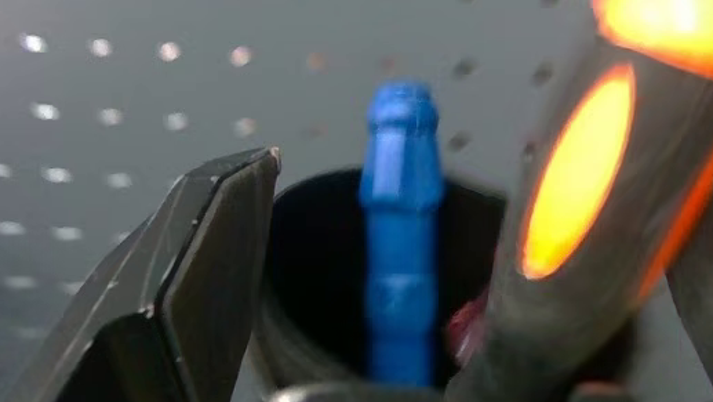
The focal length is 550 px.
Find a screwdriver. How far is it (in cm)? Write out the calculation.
Position in the image: (635, 136)
Edge pixels: (534, 156), (694, 221)
Size in pixels = sqrt((694 - 534)^2 + (221 - 156)^2) = 173 px
True size: about 2.6 cm
Distance from the camera = focal length * true size / size in pixels = 550 * 2.6 / 173 = 8.3 cm
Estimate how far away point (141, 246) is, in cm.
6.9
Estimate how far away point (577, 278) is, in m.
0.084
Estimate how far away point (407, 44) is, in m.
0.184
